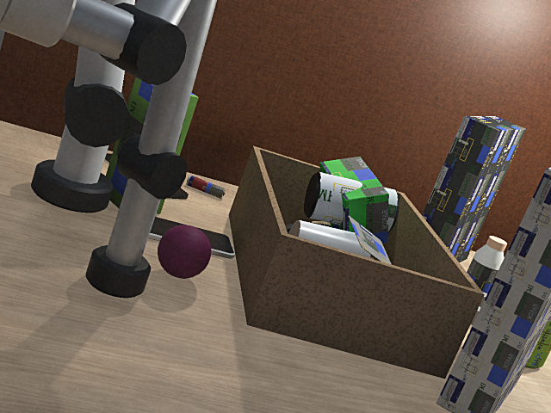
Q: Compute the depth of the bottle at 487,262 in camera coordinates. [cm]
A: 135 cm
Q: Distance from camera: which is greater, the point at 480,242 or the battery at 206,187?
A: The point at 480,242
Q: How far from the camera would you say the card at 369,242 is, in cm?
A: 110 cm
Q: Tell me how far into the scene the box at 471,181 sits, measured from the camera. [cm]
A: 137 cm
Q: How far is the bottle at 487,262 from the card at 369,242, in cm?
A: 33 cm
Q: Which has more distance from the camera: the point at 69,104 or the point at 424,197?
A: The point at 424,197
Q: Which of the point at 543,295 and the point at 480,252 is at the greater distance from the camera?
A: The point at 480,252
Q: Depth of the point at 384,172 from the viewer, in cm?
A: 183 cm
